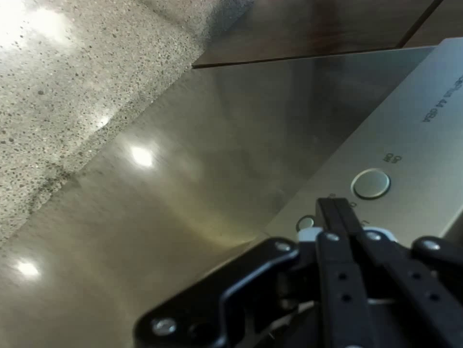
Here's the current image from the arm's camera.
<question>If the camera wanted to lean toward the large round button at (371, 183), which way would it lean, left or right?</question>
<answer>Right</answer>
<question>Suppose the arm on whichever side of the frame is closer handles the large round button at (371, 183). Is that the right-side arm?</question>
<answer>Yes</answer>
